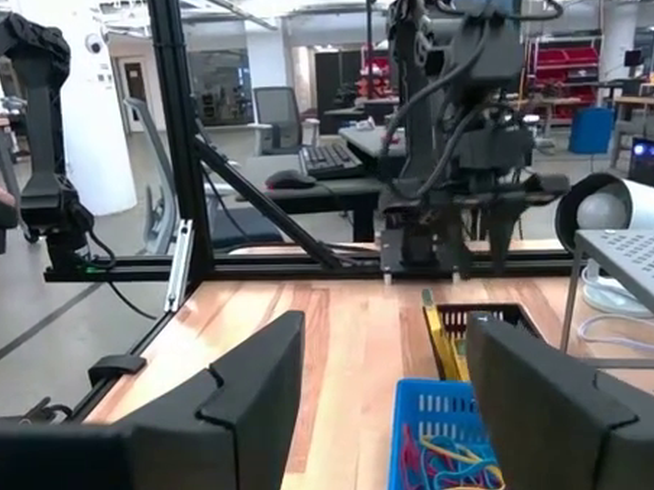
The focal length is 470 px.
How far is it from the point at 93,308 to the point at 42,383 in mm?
738

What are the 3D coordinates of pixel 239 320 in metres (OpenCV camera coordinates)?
(-0.121, 0.105, 0.656)

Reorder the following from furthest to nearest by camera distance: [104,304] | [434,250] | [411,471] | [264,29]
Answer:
1. [264,29]
2. [104,304]
3. [434,250]
4. [411,471]

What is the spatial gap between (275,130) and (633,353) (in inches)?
142.98

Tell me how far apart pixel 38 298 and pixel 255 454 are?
329.7 cm

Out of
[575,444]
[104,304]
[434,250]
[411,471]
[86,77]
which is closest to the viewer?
[575,444]

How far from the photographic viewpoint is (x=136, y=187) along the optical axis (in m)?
4.515

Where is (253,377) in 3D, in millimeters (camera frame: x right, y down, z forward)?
(-11, 20, 72)

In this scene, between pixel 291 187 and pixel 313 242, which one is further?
pixel 291 187

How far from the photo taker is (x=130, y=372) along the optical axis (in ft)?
1.778

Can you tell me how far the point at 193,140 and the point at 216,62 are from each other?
13.980 ft

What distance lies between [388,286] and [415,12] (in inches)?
15.31

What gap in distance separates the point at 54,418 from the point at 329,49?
453.1cm

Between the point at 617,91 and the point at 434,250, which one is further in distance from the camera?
the point at 617,91

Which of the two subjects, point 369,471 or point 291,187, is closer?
point 369,471

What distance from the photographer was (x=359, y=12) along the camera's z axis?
4553 millimetres

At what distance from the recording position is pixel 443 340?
51.0 centimetres

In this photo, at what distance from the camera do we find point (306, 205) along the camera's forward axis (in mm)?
1098

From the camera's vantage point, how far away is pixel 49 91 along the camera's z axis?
0.734m

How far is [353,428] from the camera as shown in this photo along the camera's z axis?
1.434 ft

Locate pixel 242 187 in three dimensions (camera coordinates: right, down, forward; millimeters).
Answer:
(-131, -89, 733)

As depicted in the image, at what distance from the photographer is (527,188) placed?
0.444m

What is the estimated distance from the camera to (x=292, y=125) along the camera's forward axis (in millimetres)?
3999
